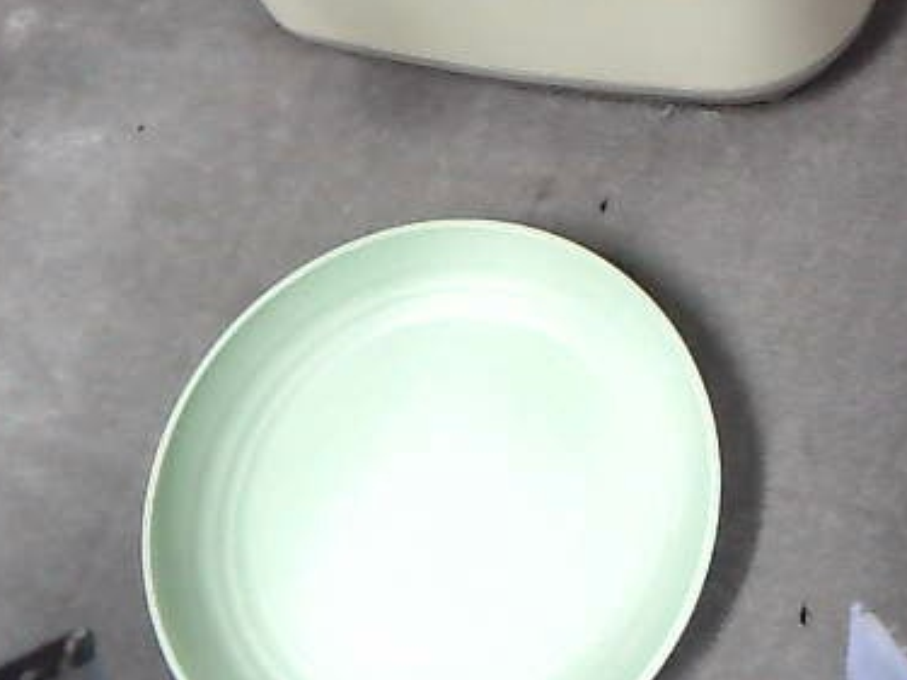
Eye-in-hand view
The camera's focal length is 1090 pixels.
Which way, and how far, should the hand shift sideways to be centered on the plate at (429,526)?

left by 0.8 inches

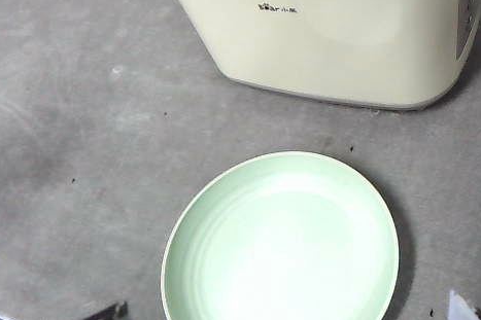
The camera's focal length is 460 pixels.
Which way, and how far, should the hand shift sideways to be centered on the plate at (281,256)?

left by 0.4 inches

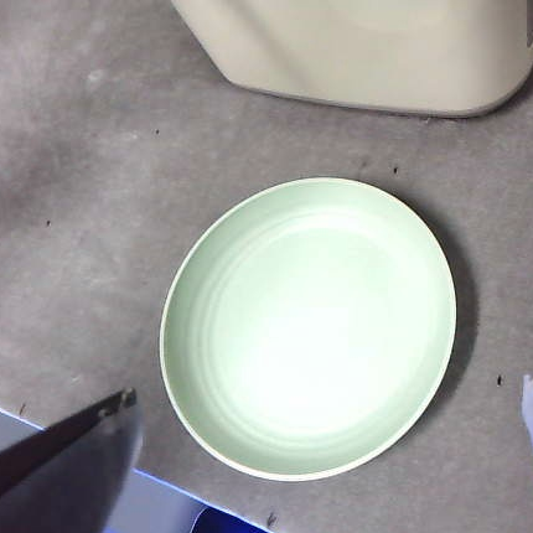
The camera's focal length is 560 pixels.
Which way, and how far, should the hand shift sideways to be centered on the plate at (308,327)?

left by 0.8 inches

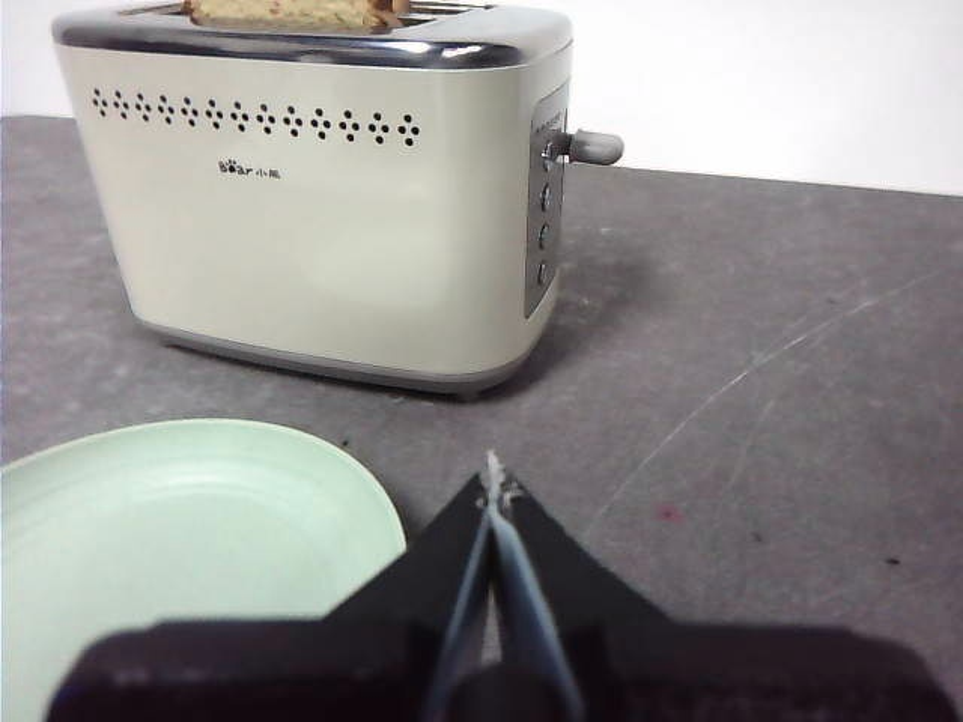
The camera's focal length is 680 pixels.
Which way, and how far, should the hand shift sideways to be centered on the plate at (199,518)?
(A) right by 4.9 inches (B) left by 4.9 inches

B

